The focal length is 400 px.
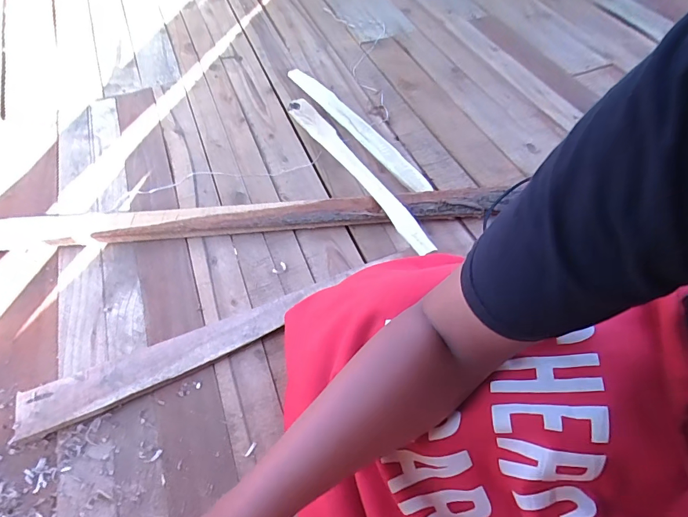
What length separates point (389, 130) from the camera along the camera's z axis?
0.846 metres

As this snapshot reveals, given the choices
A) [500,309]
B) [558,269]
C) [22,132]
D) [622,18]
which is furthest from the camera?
[622,18]

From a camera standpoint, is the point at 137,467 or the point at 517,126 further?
the point at 517,126

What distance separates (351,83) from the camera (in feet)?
3.092

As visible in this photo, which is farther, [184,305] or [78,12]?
[78,12]

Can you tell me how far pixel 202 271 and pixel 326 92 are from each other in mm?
514

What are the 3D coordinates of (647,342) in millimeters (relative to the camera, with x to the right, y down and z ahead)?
(252, 70, 330)

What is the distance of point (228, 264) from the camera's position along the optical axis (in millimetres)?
642

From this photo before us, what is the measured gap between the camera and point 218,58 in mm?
998

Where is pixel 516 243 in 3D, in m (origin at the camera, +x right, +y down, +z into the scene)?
(0.111, -0.010, 0.255)

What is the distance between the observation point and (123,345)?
57.2cm

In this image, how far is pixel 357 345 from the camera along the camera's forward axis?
44.4 cm

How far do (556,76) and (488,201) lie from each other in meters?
0.623

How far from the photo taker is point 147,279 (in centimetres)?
62.7

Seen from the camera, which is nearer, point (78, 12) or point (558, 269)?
point (558, 269)

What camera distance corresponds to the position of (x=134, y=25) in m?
1.072

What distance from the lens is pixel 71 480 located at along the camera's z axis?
47.4 centimetres

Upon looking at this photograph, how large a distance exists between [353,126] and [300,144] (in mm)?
118

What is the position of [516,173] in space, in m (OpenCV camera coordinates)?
(0.330, -0.163, 0.759)

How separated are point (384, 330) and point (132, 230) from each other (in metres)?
0.492

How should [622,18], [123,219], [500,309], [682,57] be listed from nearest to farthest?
[682,57] < [500,309] < [123,219] < [622,18]

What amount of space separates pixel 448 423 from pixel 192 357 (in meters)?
0.348

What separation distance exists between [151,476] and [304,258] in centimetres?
35.8
